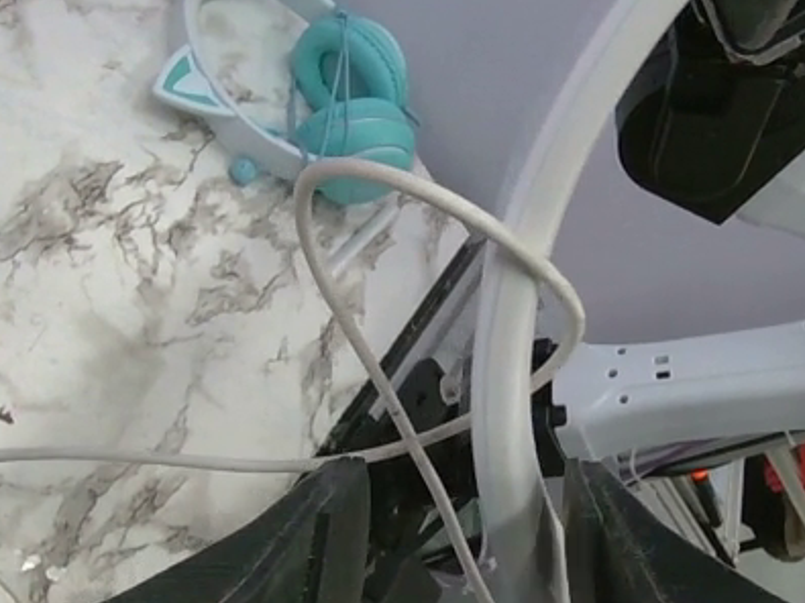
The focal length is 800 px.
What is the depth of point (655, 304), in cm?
78.9
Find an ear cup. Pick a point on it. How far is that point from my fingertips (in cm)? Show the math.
Where the fingertips would meet: at (465, 477), depth: about 14.9 cm
Ear cup: at (380, 76), depth: about 58.8 cm
Ahead = object depth - fingertip depth = 58.8 - 14.9 = 43.9 cm
Right of the fingertips: about -8.3 cm
Down from the fingertips: about -24.0 cm
Straight-line distance = sqrt(ahead^2 + right^2 + down^2) = sqrt(43.9^2 + (-8.3)^2 + (-24.0)^2) = 50.7 cm
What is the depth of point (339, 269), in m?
0.58
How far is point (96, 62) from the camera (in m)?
0.47
